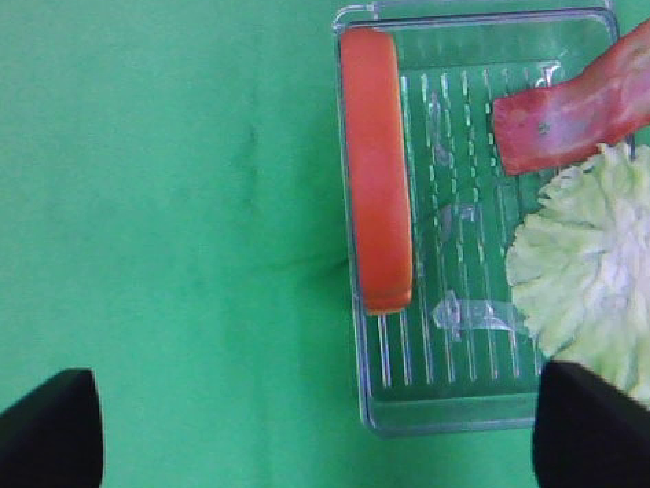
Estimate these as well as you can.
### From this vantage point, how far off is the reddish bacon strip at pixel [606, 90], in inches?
12.7

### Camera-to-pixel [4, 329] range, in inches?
13.3

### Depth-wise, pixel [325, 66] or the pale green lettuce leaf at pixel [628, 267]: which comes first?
pale green lettuce leaf at pixel [628, 267]

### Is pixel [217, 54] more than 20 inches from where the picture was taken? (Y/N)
N

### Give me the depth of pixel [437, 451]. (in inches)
13.5

